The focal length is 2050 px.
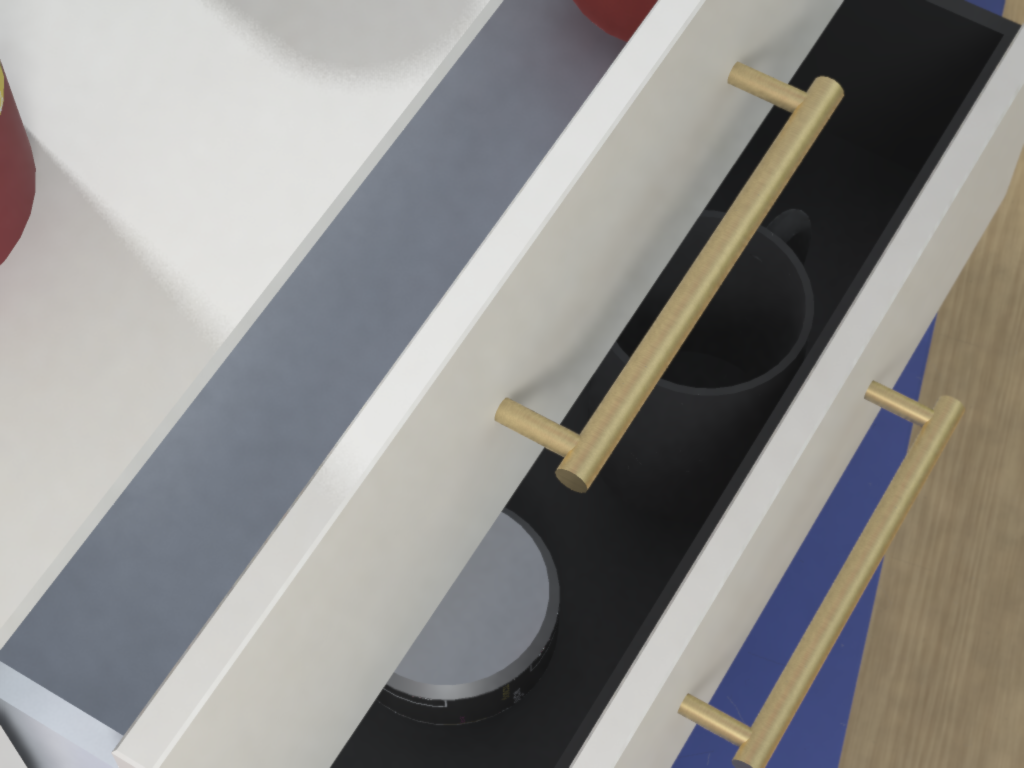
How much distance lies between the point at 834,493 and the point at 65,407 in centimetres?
55.6

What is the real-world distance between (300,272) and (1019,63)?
28.4 centimetres

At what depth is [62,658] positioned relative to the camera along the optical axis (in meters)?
0.644

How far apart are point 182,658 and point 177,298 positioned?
9.8cm

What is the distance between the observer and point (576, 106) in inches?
29.51

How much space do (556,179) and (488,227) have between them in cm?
15.3

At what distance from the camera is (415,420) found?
1.778ft

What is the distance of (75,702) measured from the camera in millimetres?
636

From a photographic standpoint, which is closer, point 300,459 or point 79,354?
point 79,354

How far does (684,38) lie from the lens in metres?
0.603

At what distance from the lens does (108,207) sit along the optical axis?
556mm

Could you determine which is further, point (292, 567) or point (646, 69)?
point (646, 69)

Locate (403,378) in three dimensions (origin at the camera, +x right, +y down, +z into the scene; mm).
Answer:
(-29, -1, 540)

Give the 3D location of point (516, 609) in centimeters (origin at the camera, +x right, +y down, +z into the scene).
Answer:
(0.2, 8.5, 77.1)

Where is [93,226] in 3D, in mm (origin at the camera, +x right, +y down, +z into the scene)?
(-113, -42, 553)

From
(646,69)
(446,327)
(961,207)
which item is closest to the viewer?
(446,327)

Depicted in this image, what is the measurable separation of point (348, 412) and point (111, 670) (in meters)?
0.116

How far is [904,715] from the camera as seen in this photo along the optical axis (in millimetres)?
1753

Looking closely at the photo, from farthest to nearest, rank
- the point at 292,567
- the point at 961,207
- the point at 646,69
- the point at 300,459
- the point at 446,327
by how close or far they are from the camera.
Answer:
1. the point at 961,207
2. the point at 300,459
3. the point at 646,69
4. the point at 446,327
5. the point at 292,567

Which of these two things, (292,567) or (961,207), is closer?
(292,567)

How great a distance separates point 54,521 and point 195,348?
0.193ft

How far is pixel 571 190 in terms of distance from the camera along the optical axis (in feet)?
1.876

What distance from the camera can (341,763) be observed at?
2.551ft
